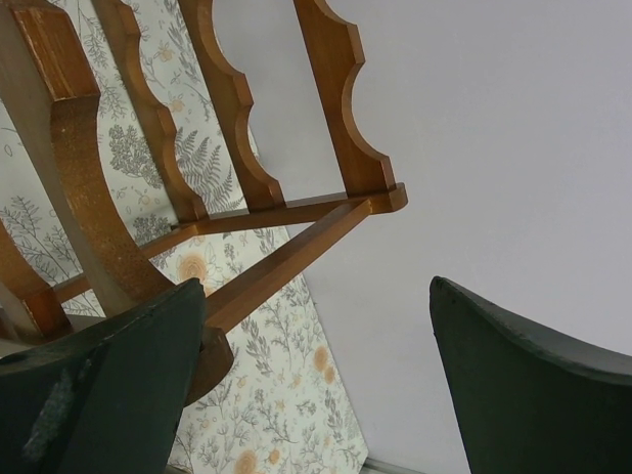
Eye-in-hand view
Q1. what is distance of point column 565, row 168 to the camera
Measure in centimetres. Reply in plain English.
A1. Roughly 38.8 cm from the viewpoint.

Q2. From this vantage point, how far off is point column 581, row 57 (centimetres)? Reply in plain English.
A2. Its depth is about 34.4 cm.

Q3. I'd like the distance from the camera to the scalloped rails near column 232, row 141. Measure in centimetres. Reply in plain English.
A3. About 36.4 cm from the camera.

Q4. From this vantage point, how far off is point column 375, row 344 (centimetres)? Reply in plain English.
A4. Roughly 62.6 cm.

